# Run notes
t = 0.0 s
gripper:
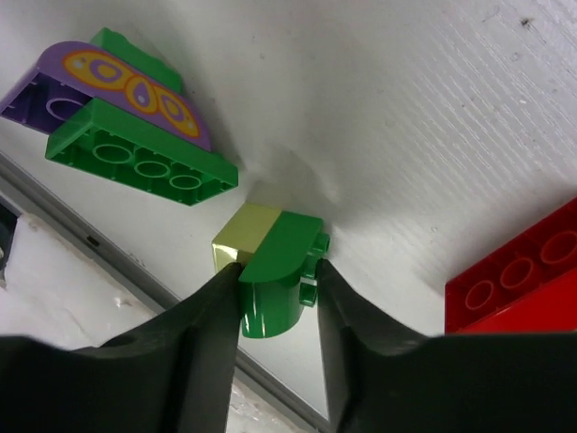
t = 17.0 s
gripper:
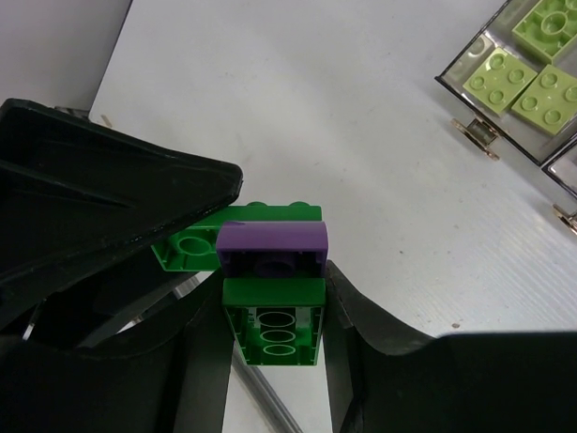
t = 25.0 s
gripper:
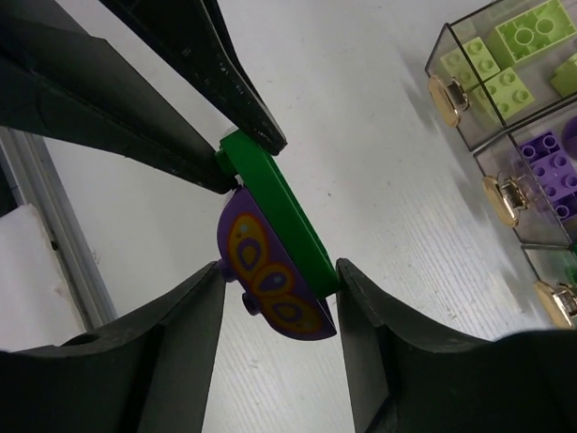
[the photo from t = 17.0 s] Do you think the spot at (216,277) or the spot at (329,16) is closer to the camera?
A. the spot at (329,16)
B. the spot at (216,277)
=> B
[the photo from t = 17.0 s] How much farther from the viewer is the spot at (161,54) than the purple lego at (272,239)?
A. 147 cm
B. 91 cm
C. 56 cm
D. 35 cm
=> D
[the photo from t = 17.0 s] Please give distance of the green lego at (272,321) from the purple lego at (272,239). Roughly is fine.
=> 4 cm
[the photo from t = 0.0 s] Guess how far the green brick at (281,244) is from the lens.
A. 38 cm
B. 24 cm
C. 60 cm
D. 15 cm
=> D
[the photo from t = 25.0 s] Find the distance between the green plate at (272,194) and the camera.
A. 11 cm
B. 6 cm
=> A
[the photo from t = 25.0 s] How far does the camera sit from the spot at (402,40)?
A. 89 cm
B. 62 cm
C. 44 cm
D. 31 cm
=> D
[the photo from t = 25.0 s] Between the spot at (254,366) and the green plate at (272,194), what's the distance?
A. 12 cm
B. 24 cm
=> B
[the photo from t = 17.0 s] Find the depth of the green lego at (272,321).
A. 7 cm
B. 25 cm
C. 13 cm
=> C
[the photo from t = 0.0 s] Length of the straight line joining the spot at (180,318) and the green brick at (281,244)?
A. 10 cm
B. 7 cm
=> B
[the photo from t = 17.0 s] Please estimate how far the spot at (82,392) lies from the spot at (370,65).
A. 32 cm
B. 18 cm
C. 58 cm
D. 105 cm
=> A
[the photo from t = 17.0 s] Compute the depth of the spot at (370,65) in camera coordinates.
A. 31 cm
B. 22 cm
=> A
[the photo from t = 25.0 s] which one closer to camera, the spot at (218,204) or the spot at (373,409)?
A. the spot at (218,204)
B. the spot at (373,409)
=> B
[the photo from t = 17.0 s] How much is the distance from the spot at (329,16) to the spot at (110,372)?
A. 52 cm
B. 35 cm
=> B
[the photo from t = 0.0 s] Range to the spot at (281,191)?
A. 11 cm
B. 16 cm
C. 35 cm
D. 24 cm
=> B
